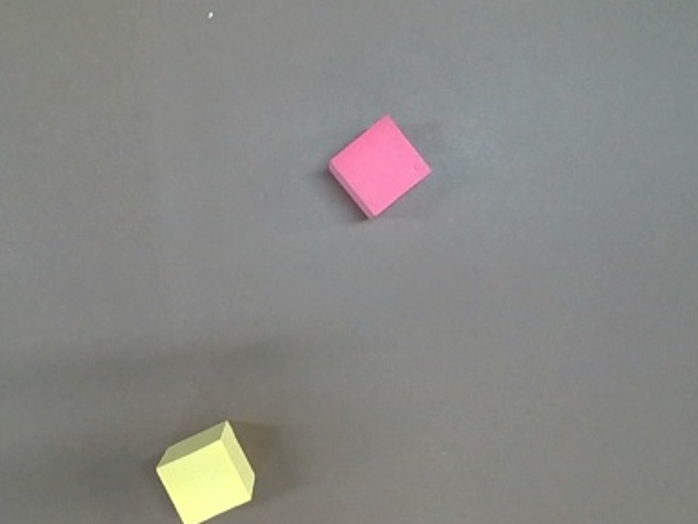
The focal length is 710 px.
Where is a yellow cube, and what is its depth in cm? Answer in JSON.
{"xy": [204, 472], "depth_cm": 59.7}
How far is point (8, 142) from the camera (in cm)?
62.4
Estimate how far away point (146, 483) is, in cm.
65.9
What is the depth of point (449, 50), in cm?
61.3
